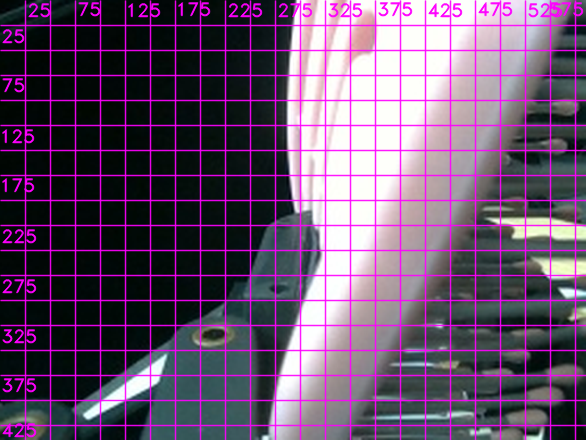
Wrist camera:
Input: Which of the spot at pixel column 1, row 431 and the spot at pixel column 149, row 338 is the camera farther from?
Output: The spot at pixel column 149, row 338 is further.
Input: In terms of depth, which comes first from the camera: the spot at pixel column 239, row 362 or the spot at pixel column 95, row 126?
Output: Going with the spot at pixel column 239, row 362.
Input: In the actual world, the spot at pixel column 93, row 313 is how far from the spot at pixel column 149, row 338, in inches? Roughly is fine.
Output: It comes to 6 inches.
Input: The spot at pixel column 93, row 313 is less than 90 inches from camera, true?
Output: Yes
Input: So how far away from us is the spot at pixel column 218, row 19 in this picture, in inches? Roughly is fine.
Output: Estimated at 41 inches.
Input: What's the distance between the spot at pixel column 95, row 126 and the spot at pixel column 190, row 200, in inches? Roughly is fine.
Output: 10 inches or so.
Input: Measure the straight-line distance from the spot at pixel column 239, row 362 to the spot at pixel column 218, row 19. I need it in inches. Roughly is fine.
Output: They're about 43 inches apart.
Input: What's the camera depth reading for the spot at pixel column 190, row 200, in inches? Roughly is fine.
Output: The spot at pixel column 190, row 200 sits about 45 inches away.
